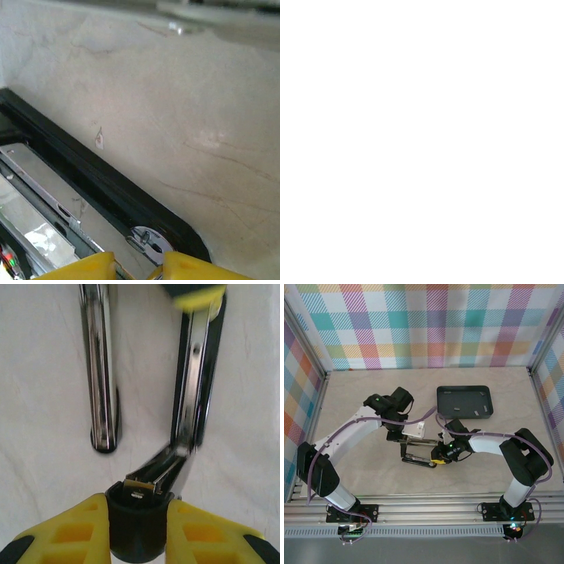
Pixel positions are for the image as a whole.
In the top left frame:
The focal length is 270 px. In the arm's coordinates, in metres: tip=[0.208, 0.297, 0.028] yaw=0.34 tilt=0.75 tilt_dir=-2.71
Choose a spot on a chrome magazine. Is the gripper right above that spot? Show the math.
Chrome magazine: at (36, 197)
Spot straight below the gripper: (138, 265)
Error right in the picture ≈ -0.061 m
Error up in the picture ≈ 0.001 m
Picture right, in the arm's axes = (cos(yaw), sin(yaw)) = (cos(0.34), sin(0.34)) = (0.943, 0.333)
Picture up, in the arm's axes = (-sin(yaw), cos(yaw)) = (-0.333, 0.943)
Move = error right * picture right + error up * picture up = -0.061 * (0.943, 0.333) + 0.001 * (-0.333, 0.943) = (-0.058, -0.019) m
Target = tip + move = (0.208, 0.297) + (-0.058, -0.019) = (0.150, 0.278) m
Length of the move = sqrt((-0.058)^2 + (-0.019)^2) = 0.061 m
Lined up (within 0.02 m)? 0.061 >= 0.02, so no
